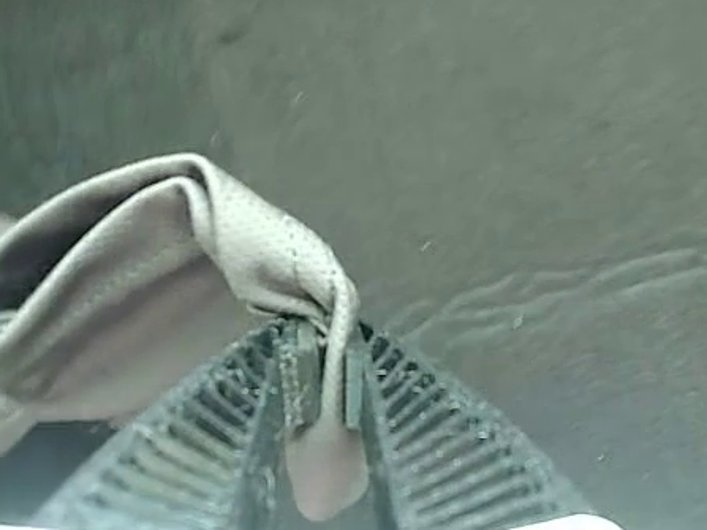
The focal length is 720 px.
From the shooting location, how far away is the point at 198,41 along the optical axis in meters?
0.24

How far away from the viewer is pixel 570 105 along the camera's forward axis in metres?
0.24

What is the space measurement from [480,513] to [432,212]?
0.16 m

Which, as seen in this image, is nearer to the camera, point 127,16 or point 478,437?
point 478,437

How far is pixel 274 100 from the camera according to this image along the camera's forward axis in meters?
0.24

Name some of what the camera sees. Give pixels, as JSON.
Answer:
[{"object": "grey shirt", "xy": [155, 253]}]

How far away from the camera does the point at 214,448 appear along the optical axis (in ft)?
0.32

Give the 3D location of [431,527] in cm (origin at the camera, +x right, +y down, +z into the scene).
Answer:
(0.9, 3.1, 8.6)

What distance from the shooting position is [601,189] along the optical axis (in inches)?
9.61

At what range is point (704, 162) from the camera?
0.25 meters

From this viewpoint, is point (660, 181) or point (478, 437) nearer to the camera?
point (478, 437)

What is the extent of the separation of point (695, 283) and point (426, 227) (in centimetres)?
9.3

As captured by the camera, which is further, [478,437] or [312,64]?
[312,64]

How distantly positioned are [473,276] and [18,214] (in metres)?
0.15

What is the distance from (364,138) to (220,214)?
11.7cm

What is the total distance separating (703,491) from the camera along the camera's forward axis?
244mm

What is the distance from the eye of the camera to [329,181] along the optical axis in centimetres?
24.0

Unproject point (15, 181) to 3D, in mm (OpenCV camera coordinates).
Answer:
(-111, -28, 235)
